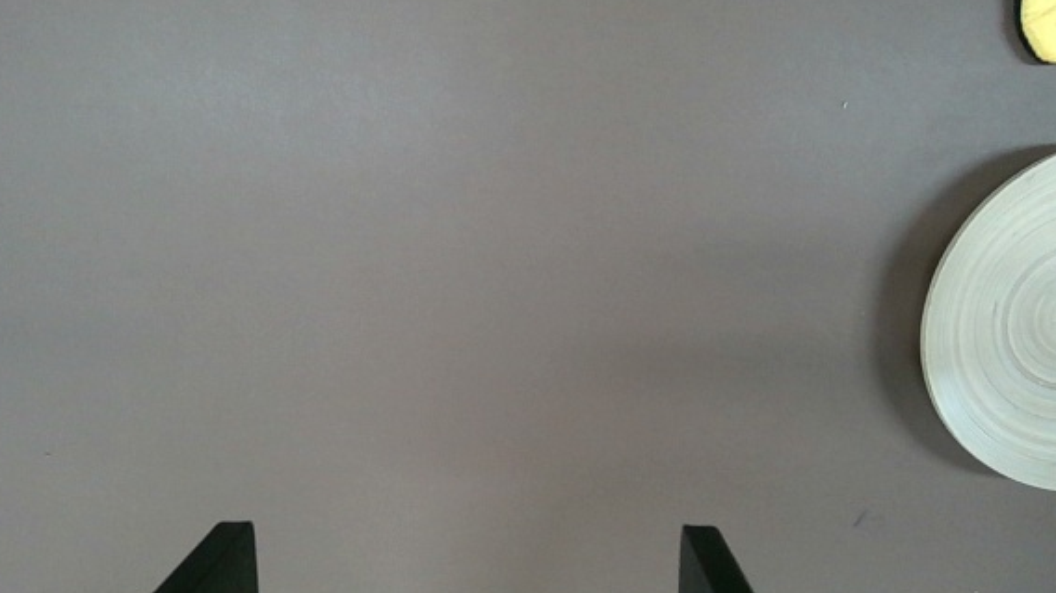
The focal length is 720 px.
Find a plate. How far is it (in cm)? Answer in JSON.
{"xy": [1014, 305], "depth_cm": 61.2}
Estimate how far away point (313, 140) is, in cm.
61.4
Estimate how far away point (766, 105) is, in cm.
60.2
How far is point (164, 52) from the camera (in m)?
0.60
